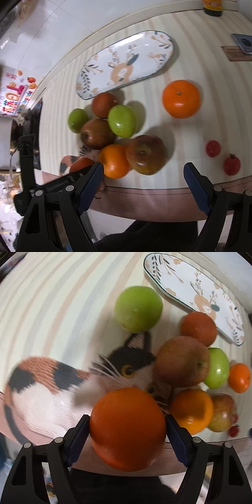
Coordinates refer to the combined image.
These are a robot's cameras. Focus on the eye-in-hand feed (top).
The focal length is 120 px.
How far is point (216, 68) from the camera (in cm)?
18.0
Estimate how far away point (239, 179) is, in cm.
14.6
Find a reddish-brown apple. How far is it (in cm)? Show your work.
Location: (146, 153)
Edges: (139, 136), (154, 174)
Size in pixels = √((154 − 139)² + (174 − 136)²) = 41 px
True size ≈ 6.1 cm
Depth = focal length × true size / size in pixels = 120 × 6.1 / 41 = 17.9 cm
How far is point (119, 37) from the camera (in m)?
0.290
